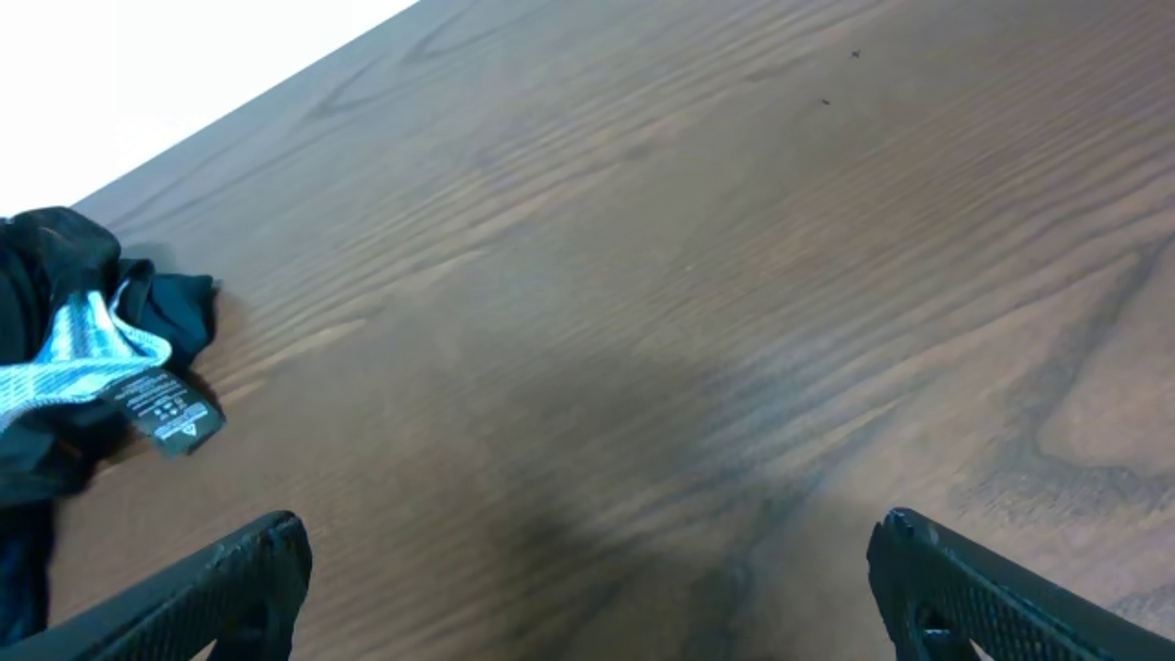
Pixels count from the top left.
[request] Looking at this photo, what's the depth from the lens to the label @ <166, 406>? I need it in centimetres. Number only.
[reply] 29.0
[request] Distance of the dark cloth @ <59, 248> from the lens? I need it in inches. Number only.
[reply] 12.8
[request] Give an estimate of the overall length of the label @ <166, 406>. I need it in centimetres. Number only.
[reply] 5.1
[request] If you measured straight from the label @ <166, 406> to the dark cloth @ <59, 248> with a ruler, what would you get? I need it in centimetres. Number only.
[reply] 12.2
